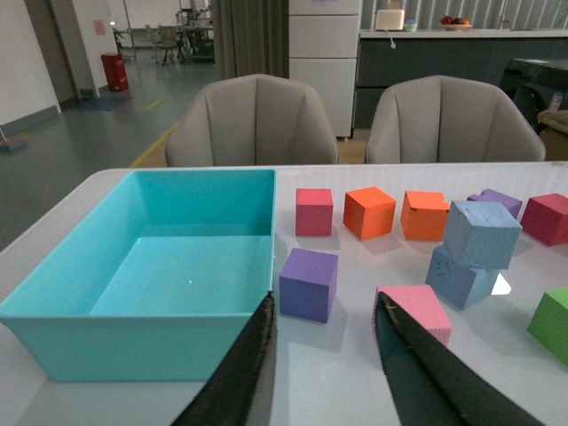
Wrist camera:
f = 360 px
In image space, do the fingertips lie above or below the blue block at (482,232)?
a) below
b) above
a) below
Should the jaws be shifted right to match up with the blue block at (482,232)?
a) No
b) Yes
b) Yes
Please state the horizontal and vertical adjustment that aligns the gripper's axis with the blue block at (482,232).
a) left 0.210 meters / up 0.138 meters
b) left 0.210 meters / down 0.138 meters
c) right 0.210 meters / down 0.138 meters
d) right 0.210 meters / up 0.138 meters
c) right 0.210 meters / down 0.138 meters
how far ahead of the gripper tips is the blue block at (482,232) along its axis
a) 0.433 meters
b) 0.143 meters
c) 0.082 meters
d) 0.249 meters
d) 0.249 meters
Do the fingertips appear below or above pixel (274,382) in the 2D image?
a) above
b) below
a) above
